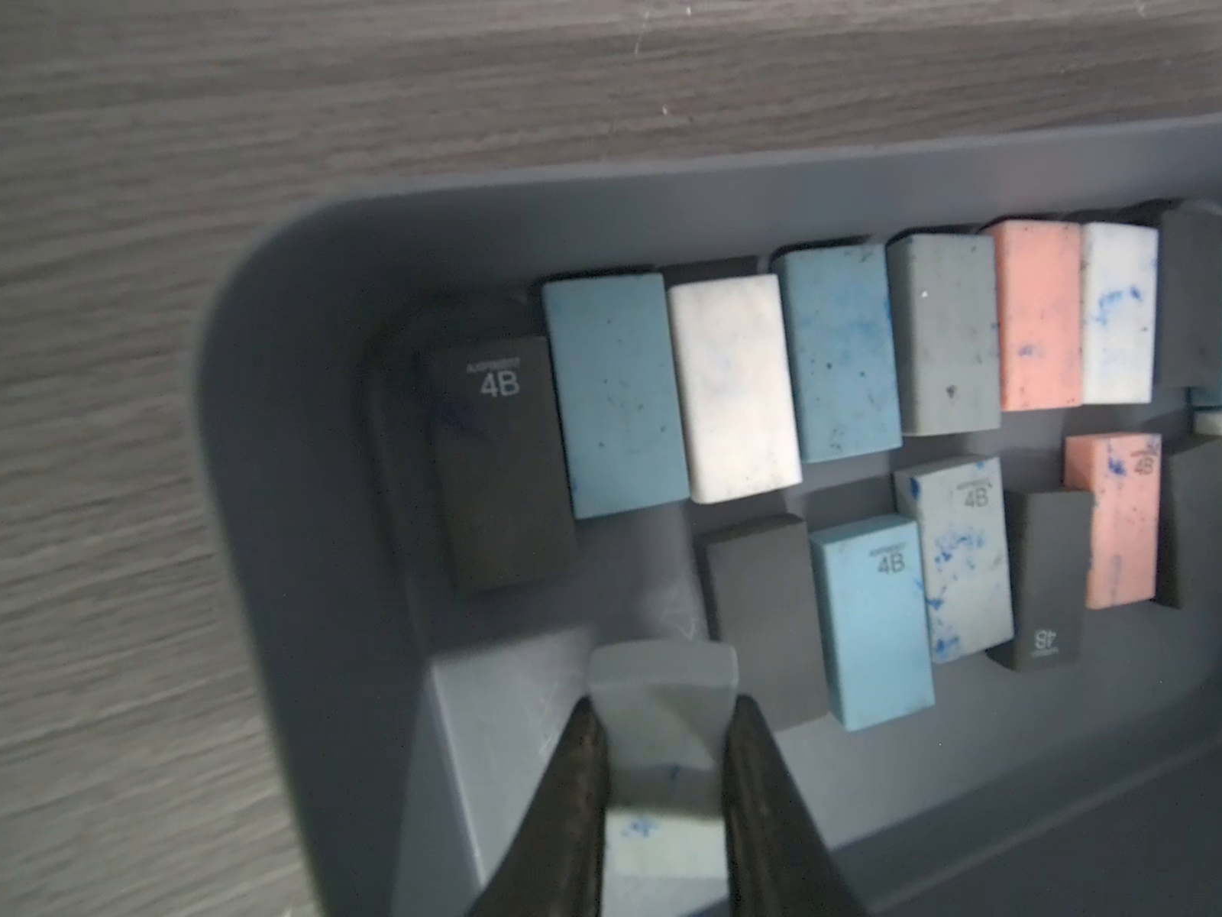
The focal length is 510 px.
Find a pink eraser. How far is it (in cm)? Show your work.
Location: (1113, 463)
Endpoints: (1112, 433), (1112, 606)
Size in the image = 606 − 433 = 173 px
Real size ≈ 4.6 cm
Distance = focal length × real size / size in the image = 510 × 4.6 / 173 = 13.6 cm
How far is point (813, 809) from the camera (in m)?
0.137
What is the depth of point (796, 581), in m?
0.118
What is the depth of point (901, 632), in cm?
12.5
